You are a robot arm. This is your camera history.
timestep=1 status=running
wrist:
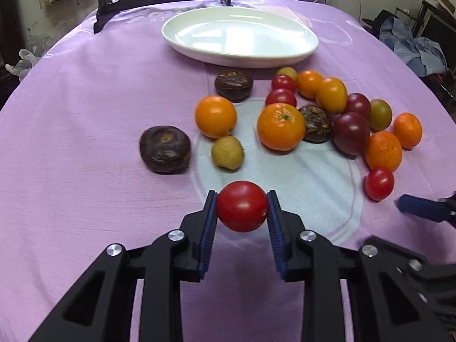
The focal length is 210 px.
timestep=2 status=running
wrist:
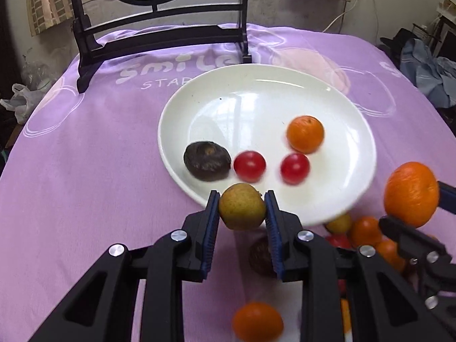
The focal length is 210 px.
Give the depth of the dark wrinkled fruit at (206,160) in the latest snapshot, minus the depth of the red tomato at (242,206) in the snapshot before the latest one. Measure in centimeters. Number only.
8.7
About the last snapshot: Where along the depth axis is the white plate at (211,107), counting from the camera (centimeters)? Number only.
27.8
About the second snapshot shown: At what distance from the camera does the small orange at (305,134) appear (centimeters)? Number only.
21.4
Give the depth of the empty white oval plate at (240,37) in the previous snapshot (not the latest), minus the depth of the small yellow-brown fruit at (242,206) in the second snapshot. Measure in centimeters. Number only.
22.0
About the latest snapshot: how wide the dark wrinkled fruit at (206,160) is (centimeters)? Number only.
4.6
